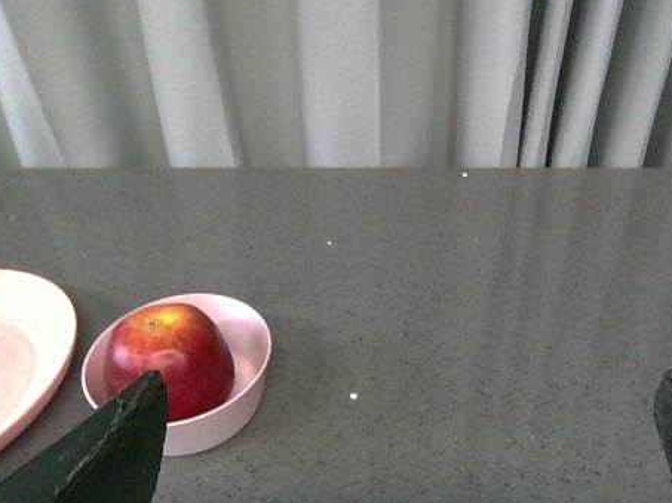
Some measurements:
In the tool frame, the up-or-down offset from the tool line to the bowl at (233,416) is 20 cm down.
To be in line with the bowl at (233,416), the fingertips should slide 9 cm to the left.
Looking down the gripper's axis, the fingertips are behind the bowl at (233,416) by 19 cm.
